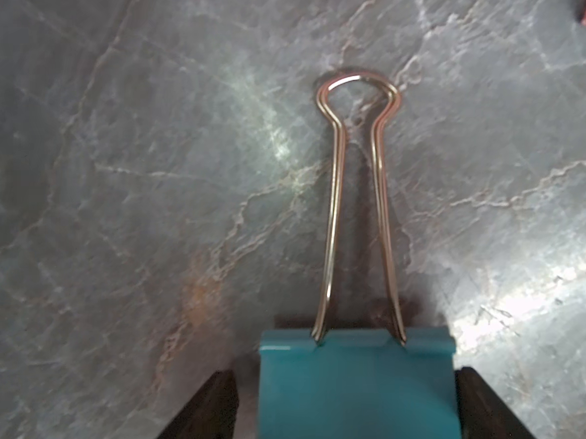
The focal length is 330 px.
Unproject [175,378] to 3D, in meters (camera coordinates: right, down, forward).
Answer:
(-0.034, 0.044, 0.111)

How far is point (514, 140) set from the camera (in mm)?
85

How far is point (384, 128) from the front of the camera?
0.09 metres

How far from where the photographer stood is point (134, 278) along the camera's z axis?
10.7 cm

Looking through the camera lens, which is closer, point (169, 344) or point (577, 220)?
point (577, 220)

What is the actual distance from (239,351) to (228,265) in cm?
2.5

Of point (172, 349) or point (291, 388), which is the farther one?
point (172, 349)

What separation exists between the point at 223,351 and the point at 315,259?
3.8cm

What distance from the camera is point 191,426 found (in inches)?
3.13

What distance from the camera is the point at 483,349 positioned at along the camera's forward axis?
9.6cm

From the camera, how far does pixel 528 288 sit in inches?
3.59

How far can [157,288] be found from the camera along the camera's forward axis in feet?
0.35

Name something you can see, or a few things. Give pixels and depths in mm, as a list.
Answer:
- teal clip (358,416): 85 mm

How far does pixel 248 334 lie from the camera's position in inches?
4.15

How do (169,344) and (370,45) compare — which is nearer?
(370,45)

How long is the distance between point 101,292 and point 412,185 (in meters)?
0.10

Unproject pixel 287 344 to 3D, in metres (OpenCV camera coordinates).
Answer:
(-0.001, 0.030, 0.091)

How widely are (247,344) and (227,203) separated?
4.0 cm
